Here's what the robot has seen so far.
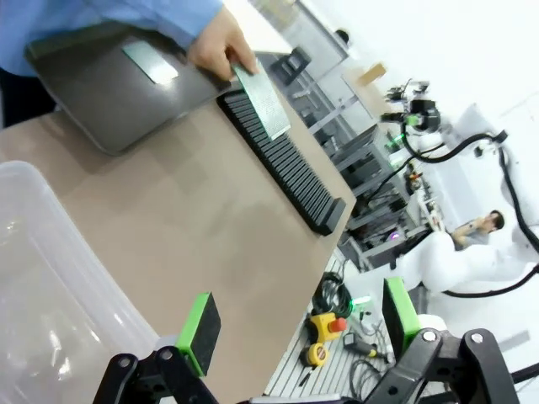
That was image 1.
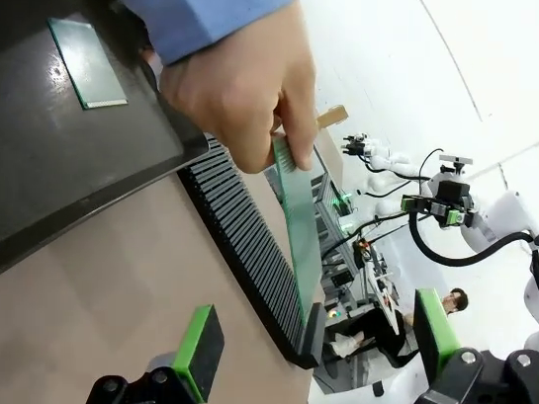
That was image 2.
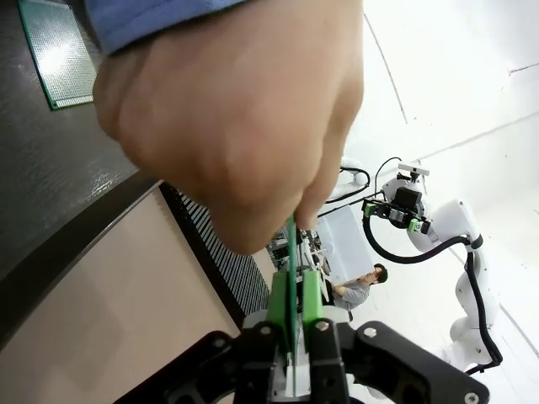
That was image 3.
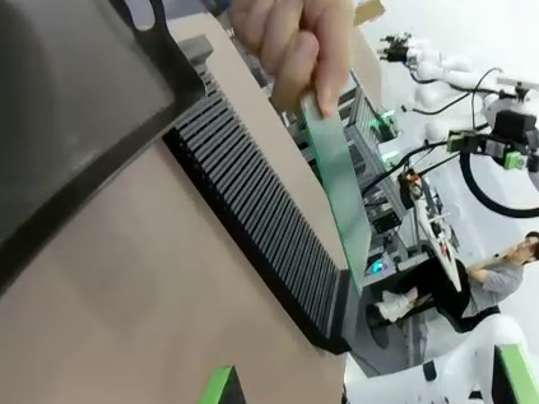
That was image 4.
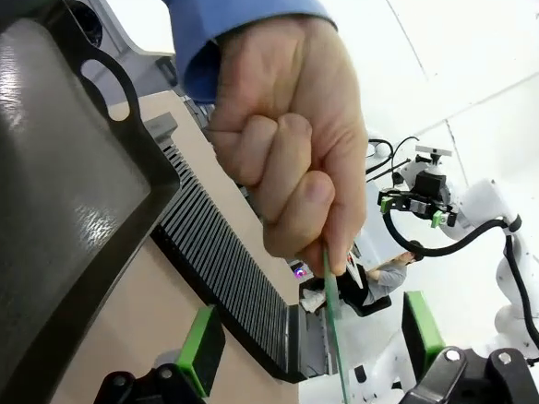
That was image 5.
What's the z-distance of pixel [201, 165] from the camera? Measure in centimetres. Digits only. 65
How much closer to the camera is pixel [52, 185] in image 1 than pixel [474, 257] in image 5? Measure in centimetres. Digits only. 303
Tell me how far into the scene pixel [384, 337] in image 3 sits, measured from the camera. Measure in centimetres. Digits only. 10
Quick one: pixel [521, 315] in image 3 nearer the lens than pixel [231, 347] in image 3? no
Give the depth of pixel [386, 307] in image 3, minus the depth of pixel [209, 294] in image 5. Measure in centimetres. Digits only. 308
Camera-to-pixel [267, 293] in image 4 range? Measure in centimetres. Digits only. 60
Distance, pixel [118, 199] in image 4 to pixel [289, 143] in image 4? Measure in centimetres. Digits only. 50
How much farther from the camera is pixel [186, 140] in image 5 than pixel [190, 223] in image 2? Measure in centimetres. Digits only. 13
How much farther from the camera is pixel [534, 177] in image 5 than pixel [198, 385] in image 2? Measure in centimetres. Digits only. 357
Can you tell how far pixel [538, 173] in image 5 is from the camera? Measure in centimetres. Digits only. 368
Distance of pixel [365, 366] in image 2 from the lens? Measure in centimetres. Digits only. 353
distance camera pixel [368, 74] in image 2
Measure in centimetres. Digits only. 379
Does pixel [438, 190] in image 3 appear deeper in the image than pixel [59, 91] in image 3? yes
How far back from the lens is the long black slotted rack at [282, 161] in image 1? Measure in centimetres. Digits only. 82
